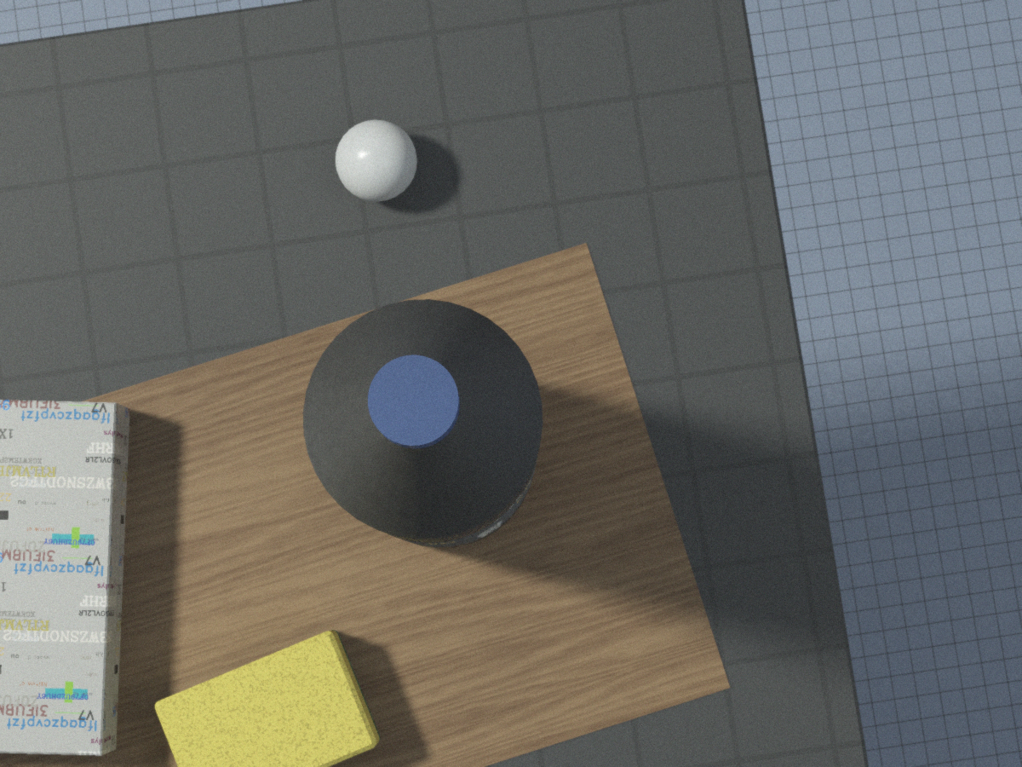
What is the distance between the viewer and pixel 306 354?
3.335ft

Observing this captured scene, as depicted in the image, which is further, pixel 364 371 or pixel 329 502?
pixel 329 502

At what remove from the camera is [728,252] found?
40.22 inches

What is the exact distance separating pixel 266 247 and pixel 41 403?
0.131 m

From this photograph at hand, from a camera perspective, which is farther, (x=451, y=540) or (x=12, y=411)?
(x=12, y=411)

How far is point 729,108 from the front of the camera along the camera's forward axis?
102.8 cm

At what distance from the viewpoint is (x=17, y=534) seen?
972 mm

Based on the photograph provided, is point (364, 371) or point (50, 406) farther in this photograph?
point (50, 406)

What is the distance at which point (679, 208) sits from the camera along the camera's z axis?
40.30 inches

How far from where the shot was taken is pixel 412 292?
1.020m

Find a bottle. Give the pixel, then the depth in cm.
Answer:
(425,423), 70.2 cm

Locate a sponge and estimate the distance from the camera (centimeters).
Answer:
(273, 712), 96.9 centimeters

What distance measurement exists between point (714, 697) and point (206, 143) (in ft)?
1.176

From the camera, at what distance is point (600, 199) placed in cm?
102.4

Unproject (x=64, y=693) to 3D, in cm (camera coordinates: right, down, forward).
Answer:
(-20.2, 14.0, 96.6)

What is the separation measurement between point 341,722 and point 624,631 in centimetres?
14.1

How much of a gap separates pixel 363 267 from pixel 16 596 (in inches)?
8.78

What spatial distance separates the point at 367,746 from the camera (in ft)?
3.176

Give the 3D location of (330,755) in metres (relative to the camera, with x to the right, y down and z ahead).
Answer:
(-0.082, 0.169, 0.967)
